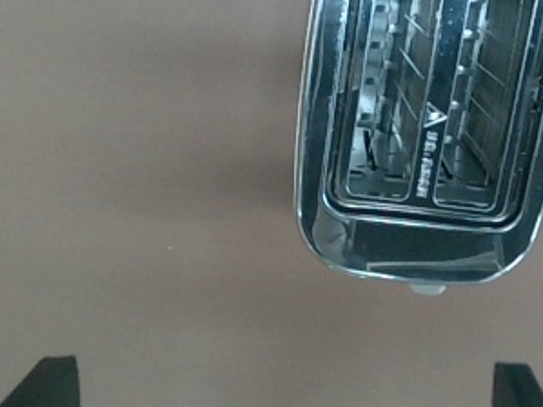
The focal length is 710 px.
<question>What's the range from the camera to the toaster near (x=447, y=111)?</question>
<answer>393 mm</answer>
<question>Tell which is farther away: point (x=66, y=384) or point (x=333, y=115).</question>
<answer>point (x=333, y=115)</answer>
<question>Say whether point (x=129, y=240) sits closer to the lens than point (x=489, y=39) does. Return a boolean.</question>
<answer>false</answer>
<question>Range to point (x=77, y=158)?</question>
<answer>609 mm</answer>
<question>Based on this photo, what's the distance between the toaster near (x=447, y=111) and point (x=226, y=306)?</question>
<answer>326 mm</answer>
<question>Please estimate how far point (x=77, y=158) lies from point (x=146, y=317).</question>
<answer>156 mm</answer>
